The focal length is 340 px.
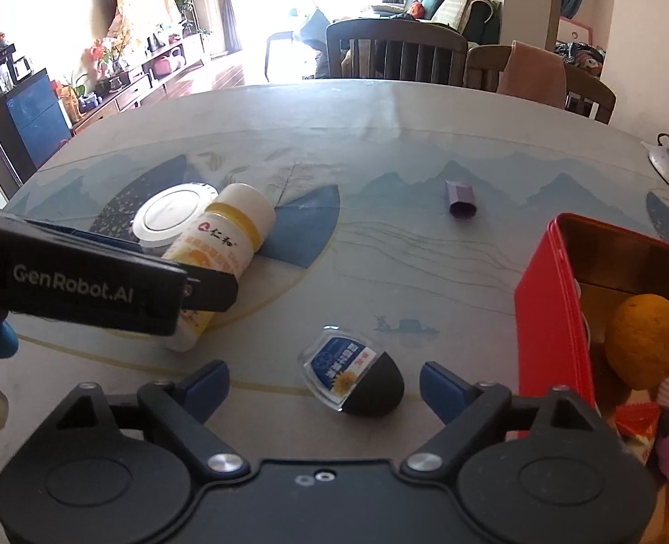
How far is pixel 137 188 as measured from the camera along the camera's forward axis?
0.986 ft

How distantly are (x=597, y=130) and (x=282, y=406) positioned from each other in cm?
58.4

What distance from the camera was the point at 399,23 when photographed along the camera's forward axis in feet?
2.749

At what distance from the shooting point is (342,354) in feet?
0.516

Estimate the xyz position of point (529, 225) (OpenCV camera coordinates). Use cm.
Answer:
(15.6, -3.8, 23.6)

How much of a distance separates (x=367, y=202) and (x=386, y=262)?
6.3 centimetres

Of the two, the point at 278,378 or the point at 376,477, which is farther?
the point at 278,378

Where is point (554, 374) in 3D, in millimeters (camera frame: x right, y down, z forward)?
(95, 43, 118)

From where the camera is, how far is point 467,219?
241mm

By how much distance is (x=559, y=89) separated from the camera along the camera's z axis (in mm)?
653

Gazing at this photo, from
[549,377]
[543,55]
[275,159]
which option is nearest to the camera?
[549,377]

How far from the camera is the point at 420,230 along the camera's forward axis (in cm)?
23.4

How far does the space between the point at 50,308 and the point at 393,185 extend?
25.4 centimetres

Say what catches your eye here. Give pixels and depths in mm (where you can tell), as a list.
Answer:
- red box [556, 336]: 125 mm
- bottle [220, 245]: 179 mm
- orange ball [645, 340]
- blue label [354, 379]: 149 mm

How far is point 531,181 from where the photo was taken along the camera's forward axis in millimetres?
277

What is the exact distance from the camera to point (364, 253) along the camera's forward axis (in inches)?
8.75

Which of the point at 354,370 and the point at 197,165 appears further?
the point at 197,165

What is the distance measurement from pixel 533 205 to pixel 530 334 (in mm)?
148
